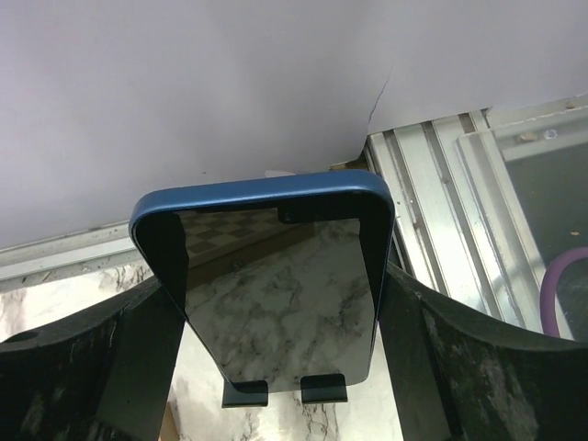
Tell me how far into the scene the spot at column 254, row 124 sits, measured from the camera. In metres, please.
0.206 metres.
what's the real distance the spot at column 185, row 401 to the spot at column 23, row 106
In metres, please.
0.187 metres.
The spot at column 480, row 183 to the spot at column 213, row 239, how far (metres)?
0.224 metres.
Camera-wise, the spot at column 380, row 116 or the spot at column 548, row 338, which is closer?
The spot at column 548, row 338.
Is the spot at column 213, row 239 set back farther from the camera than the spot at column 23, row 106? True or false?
False.
